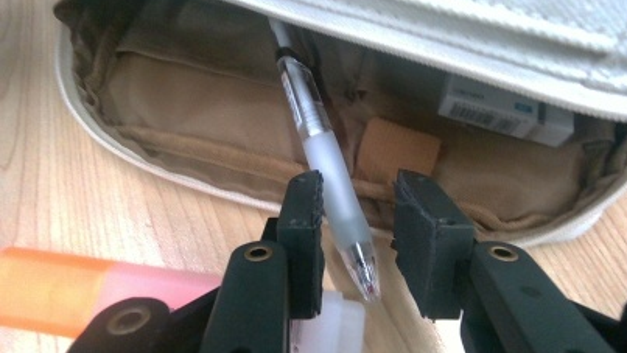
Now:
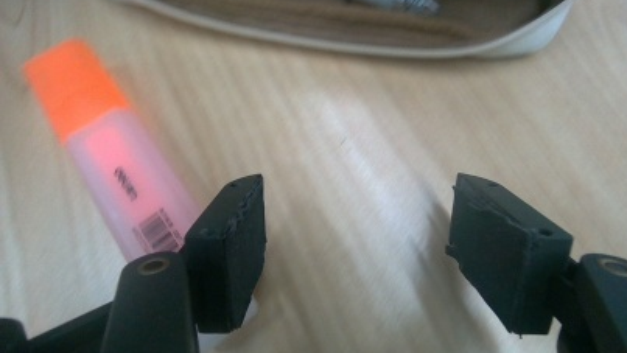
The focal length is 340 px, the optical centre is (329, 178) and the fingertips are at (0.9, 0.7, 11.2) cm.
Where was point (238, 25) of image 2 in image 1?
[223, 190]
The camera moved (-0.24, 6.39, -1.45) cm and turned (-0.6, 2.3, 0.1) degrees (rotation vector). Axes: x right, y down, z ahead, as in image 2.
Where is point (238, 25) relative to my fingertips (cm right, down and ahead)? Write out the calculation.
Match in image 1: (223, 190)
Lens distortion: small
Without the rotation = (223, 190) rotated by (0.6, -2.3, -0.1) degrees = (208, 187)
Disparity in y = 187 - 25 = 162 px
Pixels from centre = 187 - 178 = 9 px
Depth = (focal length * move down - pixels from centre * move ahead) / disparity = (340 * 6.39 - 9 * (-1.45)) / 162 = (2172.6 - (-13.05)) / 162 = 2185.65 / 162 = 13.5 cm
Right of the camera = (x - centre x) * depth / focal length = (238 - 329) * 13.5 / 340 = -3.6 cm
Down from the camera = (y - centre y) * depth / focal length = (25 - 178) * 13.5 / 340 = -6.1 cm
From the fingertips = (right, down, depth) - fingertips = (-3.6, -6.1, 13.5) - (0.9, 0.7, 11.2) = (-4.5, -6.8, 2.3) cm
Between the fingers? no
